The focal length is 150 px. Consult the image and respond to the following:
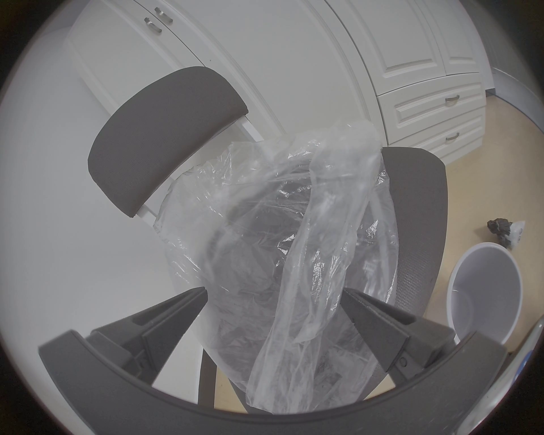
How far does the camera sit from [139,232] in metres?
0.499

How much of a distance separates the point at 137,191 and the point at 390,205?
0.411 metres

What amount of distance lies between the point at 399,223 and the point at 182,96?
1.429ft

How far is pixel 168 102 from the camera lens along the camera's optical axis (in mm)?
221

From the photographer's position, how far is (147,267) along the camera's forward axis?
0.476m

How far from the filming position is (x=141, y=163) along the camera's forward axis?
0.223m

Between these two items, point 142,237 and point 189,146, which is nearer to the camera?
point 189,146

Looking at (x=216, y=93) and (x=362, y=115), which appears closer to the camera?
(x=216, y=93)

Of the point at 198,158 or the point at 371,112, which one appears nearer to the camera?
the point at 371,112

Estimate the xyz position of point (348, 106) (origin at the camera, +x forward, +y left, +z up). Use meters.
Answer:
(0.354, -0.236, 0.345)

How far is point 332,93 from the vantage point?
0.333 meters

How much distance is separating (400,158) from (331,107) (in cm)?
32.9

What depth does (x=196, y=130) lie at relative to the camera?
26.7 cm

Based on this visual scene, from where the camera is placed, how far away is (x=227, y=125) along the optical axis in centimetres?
31.9

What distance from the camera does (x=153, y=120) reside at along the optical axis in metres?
0.215

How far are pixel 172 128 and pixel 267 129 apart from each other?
0.924 feet

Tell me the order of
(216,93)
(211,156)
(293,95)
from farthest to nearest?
(211,156) → (293,95) → (216,93)

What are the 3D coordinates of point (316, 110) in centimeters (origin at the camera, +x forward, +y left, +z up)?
(37.3, -13.4, 32.7)

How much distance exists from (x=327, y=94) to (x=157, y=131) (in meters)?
0.453

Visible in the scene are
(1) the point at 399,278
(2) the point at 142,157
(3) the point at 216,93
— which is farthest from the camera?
(3) the point at 216,93

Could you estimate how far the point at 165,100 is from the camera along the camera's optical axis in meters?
0.216

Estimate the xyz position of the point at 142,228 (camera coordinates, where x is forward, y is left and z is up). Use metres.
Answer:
(0.512, 0.567, -0.044)

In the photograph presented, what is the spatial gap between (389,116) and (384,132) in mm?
60
